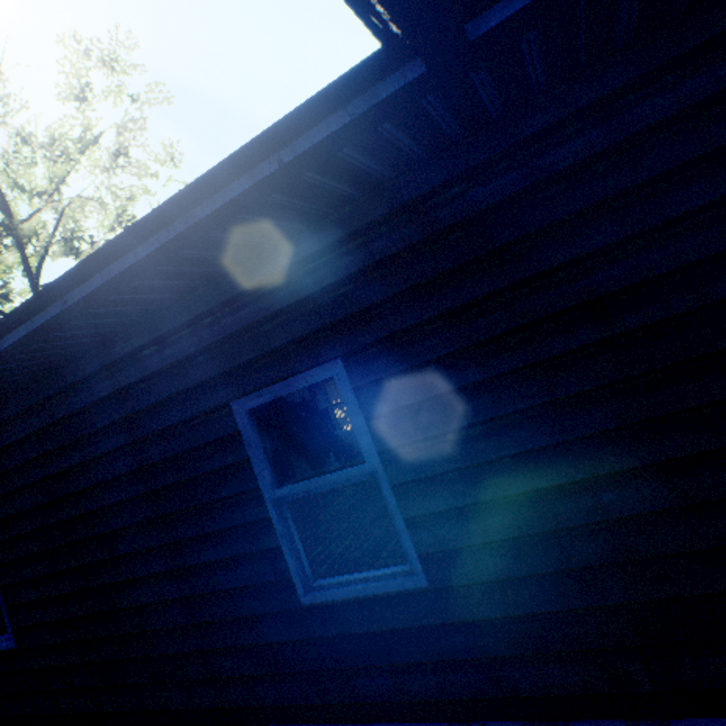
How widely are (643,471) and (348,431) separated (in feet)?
40.3

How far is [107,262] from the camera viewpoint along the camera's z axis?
2.51m

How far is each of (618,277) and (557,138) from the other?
2.72 ft

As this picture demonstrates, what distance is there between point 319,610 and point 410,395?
1806 mm

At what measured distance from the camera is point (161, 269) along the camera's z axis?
3114 millimetres

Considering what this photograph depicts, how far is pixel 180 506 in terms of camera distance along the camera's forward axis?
4.25 meters

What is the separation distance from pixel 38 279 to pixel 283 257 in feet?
68.7

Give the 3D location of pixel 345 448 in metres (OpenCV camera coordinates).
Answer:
(-0.59, 2.47, 15.02)

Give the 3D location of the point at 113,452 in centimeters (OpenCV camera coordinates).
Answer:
(-230, 81, 450)

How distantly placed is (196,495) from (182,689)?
181cm

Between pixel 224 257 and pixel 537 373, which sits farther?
pixel 224 257

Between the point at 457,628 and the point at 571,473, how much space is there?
1.29 m

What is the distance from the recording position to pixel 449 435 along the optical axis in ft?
10.6

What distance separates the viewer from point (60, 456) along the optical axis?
15.8 feet

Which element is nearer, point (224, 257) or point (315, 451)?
point (224, 257)

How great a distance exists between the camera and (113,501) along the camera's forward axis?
181 inches

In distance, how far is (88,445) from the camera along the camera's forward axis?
4.63 metres

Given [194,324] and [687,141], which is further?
[194,324]

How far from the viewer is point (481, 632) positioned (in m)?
3.36

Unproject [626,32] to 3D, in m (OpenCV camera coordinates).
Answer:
(1.28, -1.62, 2.43)

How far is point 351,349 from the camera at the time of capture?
3424mm

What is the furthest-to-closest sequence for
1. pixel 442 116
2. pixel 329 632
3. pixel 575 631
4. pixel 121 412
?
pixel 121 412 → pixel 329 632 → pixel 575 631 → pixel 442 116

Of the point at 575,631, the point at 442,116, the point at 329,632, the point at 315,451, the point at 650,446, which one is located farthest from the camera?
the point at 315,451
